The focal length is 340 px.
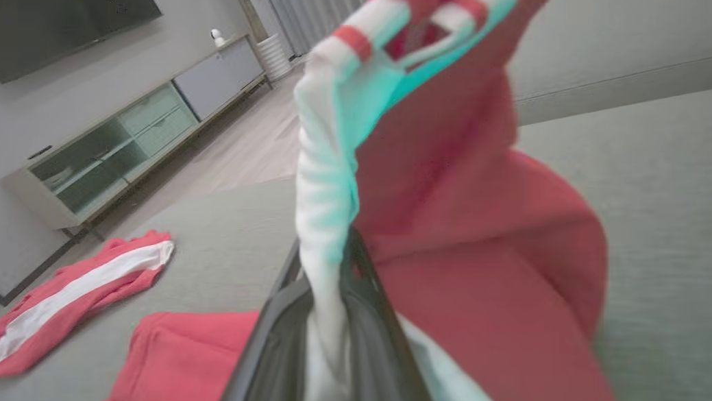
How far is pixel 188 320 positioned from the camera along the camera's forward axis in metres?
0.213

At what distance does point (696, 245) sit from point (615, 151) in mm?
90

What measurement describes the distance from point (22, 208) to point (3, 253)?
0.249 m

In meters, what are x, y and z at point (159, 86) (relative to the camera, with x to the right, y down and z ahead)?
(-1.219, -0.713, 2.013)

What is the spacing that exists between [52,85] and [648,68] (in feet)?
8.323

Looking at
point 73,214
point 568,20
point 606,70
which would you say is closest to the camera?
point 606,70

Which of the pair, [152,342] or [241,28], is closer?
[152,342]

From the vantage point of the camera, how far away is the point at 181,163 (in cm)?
225.5

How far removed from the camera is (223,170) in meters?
1.765

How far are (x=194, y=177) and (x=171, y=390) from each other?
1.900m

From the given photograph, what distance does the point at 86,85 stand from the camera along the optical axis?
1.929 metres

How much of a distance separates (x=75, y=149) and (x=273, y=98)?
141.3 cm

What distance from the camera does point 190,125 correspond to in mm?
2196

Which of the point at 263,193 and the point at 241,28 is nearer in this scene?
the point at 263,193

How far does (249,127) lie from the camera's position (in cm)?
225.1

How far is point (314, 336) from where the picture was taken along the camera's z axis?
0.255ft

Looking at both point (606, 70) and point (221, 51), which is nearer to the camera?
point (606, 70)

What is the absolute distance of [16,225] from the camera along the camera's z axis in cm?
158.5

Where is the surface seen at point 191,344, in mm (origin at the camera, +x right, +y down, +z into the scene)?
(-101, 88, 196)

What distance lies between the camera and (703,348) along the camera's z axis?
12.6cm

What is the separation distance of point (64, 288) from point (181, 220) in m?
0.154

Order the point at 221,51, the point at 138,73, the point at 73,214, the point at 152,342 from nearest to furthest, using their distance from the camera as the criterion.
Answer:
the point at 152,342 → the point at 73,214 → the point at 138,73 → the point at 221,51

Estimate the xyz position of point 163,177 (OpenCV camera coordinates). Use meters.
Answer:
(-1.276, -0.151, 2.144)
